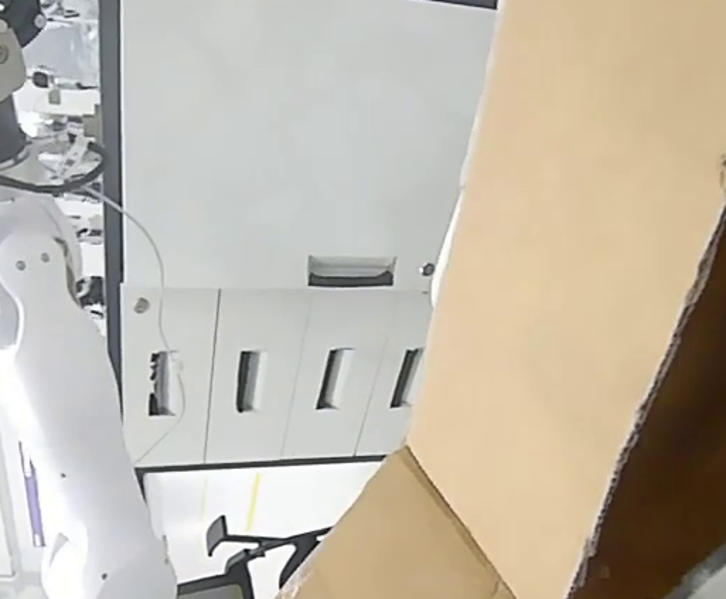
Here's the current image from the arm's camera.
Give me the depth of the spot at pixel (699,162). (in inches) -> 6.6 inches
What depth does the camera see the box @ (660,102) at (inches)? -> 7.1 inches
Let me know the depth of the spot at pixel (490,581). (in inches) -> 9.5 inches
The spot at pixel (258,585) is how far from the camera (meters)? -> 1.594 meters
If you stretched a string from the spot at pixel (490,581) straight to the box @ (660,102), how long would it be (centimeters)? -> 16.3 centimeters
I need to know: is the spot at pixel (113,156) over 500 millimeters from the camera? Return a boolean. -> True
